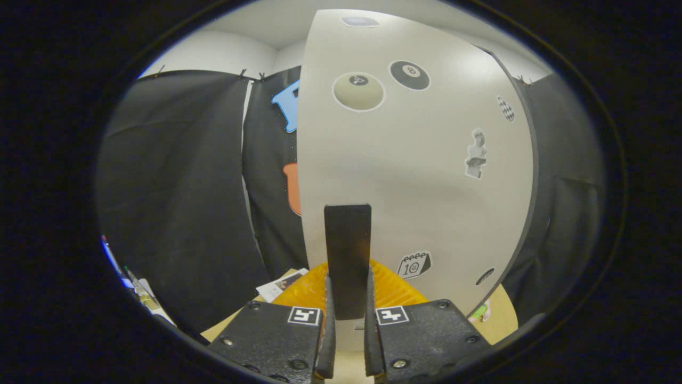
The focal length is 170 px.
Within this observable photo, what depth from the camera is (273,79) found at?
71.4 cm

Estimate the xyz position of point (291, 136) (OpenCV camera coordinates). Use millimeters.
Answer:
(-255, -308, 737)

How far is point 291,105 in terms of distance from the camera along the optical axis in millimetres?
714

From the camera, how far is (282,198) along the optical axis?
2.582ft

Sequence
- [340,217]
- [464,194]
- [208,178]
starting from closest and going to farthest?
1. [340,217]
2. [464,194]
3. [208,178]

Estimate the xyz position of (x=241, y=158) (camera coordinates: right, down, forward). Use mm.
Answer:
(-575, -223, 796)

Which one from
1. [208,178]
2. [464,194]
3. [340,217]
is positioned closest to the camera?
[340,217]

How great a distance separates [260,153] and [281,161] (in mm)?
143

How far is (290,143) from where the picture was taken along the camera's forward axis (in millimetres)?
743

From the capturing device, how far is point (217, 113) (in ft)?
2.041

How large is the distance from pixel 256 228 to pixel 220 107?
82.4cm

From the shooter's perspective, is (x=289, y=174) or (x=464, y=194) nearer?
(x=464, y=194)

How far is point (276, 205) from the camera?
0.801m

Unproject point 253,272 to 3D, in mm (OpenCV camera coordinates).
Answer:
(-552, 540, 814)

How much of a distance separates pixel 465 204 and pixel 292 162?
2.391 ft

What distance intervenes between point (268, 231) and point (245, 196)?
0.855 feet

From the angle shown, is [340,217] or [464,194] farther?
[464,194]

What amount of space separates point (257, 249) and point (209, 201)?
1.389 feet

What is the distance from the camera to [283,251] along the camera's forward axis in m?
0.836

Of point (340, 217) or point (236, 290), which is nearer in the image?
point (340, 217)

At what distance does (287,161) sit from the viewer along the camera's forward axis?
0.759 metres

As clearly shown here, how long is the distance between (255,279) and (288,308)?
3.485 feet

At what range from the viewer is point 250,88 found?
2.506 feet
